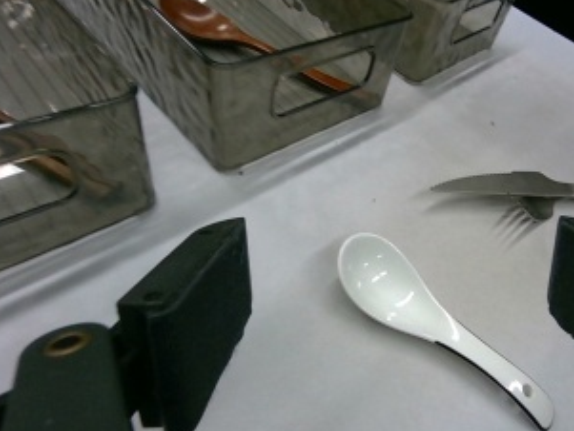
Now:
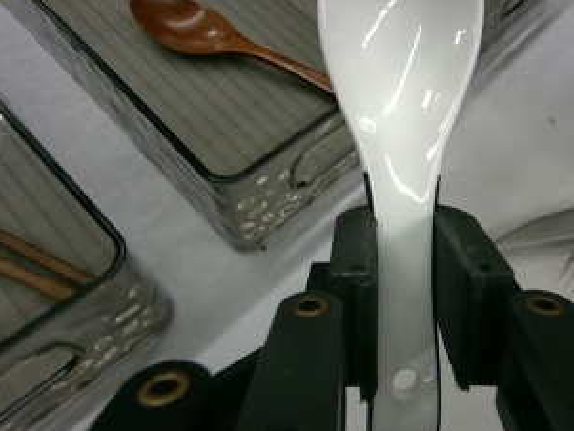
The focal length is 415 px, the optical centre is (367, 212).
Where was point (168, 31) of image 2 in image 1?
[185, 21]
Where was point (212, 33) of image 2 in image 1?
[220, 27]
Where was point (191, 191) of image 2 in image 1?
[188, 109]
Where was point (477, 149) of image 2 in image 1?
[429, 133]
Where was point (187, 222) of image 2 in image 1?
[178, 148]
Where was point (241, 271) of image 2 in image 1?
[218, 186]
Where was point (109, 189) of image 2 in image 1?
hidden
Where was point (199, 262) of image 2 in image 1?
[183, 175]
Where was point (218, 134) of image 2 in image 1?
hidden
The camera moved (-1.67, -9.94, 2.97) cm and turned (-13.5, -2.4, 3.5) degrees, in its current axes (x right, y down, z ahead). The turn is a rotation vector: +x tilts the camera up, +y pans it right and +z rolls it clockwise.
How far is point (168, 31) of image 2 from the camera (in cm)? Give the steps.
In image 1: (185, 21)
Lens distortion: small
Without the rotation = (185, 21) rotated by (13.5, 2.4, -3.5) degrees = (164, -96)
Parallax in y = -96 - 31 = -127 px
Pixels from centre = -96 - 212 = -308 px
Depth = (focal length × move down - pixels from centre × move ahead) / parallax = (415 × (-9.94) - (-308) × 2.97) / (-127) = (-4125.1 - (-914.76)) / (-127) = -3210.34 / (-127) = 25.3 cm
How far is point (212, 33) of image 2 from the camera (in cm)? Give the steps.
In image 1: (220, 27)
Lens distortion: small
Without the rotation = (220, 27) rotated by (13.5, 2.4, -3.5) degrees = (204, -92)
Parallax in y = -92 - 33 = -125 px
Pixels from centre = -92 - 212 = -304 px
Depth = (focal length × move down - pixels from centre × move ahead) / parallax = (415 × (-9.94) - (-304) × 2.97) / (-125) = (-4125.1 - (-902.88)) / (-125) = -3222.22 / (-125) = 25.8 cm
